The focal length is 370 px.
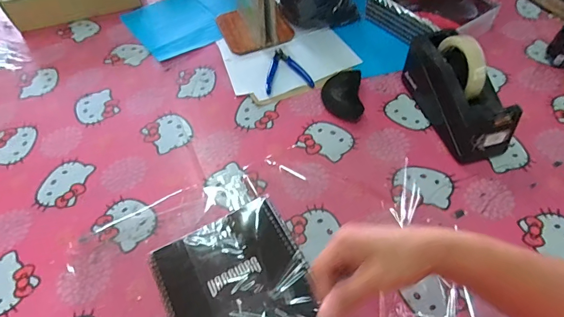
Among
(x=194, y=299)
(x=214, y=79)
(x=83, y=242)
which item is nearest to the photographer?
(x=194, y=299)

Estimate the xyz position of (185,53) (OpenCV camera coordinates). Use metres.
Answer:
(-0.192, -0.210, 0.745)

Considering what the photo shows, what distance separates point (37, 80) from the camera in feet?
2.345

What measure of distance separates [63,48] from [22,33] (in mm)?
119

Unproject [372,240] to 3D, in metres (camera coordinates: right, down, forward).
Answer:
(0.075, 0.067, 0.307)

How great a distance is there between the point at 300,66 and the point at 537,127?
0.403 metres

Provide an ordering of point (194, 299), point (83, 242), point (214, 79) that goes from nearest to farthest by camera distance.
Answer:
point (194, 299), point (83, 242), point (214, 79)

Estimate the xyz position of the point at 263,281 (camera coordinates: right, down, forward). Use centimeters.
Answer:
(-2.0, 13.5, 40.8)

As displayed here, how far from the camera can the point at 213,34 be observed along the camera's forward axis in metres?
0.773

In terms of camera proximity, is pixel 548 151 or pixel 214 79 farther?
pixel 214 79

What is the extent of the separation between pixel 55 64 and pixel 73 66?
0.043 metres

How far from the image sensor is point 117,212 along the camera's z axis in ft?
1.758

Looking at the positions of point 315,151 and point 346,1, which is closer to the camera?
point 315,151

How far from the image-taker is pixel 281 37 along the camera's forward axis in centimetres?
75.7

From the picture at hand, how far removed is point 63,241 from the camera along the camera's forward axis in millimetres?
509

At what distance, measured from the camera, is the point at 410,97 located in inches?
25.28

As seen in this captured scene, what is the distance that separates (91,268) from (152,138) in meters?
0.222

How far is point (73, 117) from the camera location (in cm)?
65.0

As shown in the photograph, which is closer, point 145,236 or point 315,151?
point 145,236

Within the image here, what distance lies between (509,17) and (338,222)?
610 mm

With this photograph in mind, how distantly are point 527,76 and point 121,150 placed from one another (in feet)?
2.348

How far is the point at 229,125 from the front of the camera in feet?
2.053

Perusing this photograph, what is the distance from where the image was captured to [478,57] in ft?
1.710
